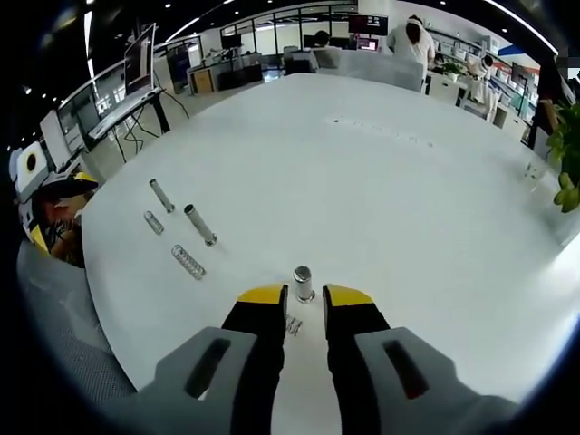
- Does the spot at (173, 261) fall at a range of less than 30cm from the camera?
(A) No
(B) Yes
- B
- Does the spot at (218, 311) fall at a range of less than 34cm from the camera?
(A) Yes
(B) No
- A
- Does the spot at (334, 265) fall at a range of less than 30cm from the camera?
(A) Yes
(B) No
- A
- Does the spot at (315, 323) fall at a range of less than 9.8cm from the camera?
(A) No
(B) Yes
- A
- Does the spot at (205, 130) fall at a range of less than 90cm from the camera?
(A) Yes
(B) No
- A
- Does the spot at (210, 129) fall at a range of less than 83cm from the camera?
(A) No
(B) Yes
- B
- In this picture, how far from the camera is the spot at (314, 88)?
(A) 105cm
(B) 64cm
- B
- The spot at (334, 265) is how far from the spot at (173, 261)?
(A) 19cm
(B) 13cm
(C) 39cm
(D) 27cm
- A
